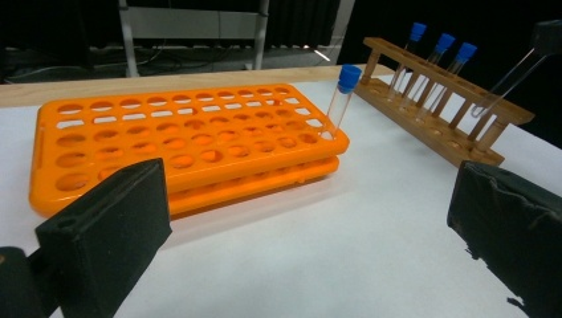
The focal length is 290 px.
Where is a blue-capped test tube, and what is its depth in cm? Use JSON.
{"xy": [418, 28], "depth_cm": 38.4}
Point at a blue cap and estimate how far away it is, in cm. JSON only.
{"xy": [350, 73], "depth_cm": 22.5}
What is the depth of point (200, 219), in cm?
23.3
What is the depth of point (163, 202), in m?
0.083
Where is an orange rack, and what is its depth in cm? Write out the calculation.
Location: (239, 143)
Edges: (32, 163), (348, 140)
Size in pixels = √((348 - 32)² + (163 - 140)²) = 317 px
Physical size ≈ 24.3 cm
Distance = focal length · physical size / size in pixels = 290 · 24.3 / 317 = 22.2 cm
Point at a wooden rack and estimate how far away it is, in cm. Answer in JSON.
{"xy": [459, 147], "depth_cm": 37.4}
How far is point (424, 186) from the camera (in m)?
0.318
